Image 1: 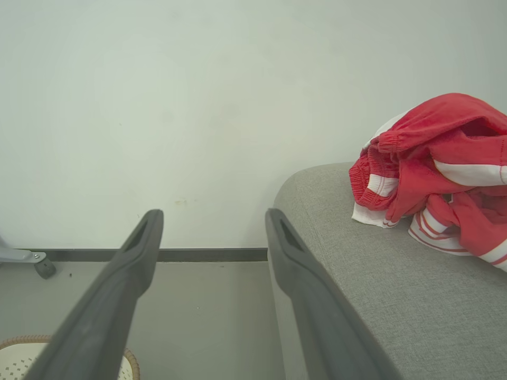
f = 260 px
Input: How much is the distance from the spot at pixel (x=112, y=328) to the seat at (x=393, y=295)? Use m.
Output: 0.274 m.
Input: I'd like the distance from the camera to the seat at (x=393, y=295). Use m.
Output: 0.261 m.
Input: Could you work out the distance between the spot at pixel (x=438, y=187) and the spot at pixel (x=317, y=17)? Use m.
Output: 0.395 m.
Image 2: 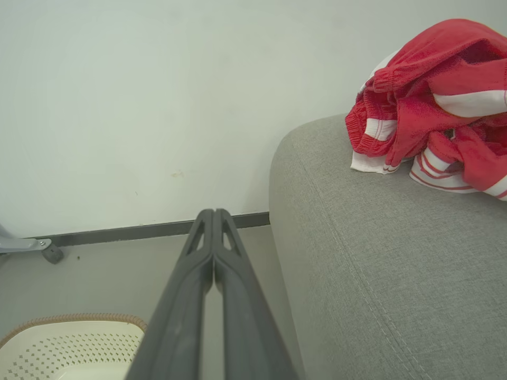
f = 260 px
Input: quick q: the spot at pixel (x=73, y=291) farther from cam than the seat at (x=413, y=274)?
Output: Yes.
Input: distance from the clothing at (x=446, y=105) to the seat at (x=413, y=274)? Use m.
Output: 0.159 m.
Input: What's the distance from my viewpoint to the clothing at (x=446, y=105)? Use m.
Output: 0.257 m.
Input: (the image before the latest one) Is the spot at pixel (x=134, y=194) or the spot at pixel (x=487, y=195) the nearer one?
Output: The spot at pixel (x=487, y=195).
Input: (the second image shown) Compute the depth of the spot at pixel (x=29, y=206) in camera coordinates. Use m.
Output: 0.689 m.
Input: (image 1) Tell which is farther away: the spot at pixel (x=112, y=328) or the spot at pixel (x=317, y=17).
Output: The spot at pixel (x=317, y=17).
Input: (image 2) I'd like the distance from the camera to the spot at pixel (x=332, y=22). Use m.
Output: 0.516 m.
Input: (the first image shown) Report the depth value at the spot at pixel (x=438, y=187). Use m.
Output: 0.277 m.
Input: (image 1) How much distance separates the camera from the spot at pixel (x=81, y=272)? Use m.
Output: 0.722 m.
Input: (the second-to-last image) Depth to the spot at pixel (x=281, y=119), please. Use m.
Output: 0.590 m.
